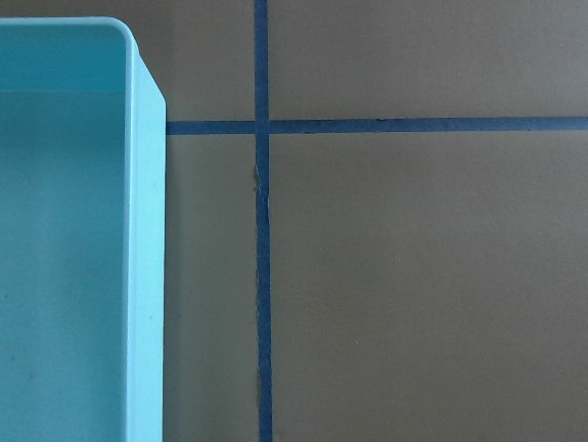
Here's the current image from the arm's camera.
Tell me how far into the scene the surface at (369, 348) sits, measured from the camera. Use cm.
35.6

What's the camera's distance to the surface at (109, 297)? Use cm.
35.1

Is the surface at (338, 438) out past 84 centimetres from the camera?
no

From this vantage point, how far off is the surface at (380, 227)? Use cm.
35.8

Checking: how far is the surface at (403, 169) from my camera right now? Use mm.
359

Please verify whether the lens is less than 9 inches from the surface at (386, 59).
no

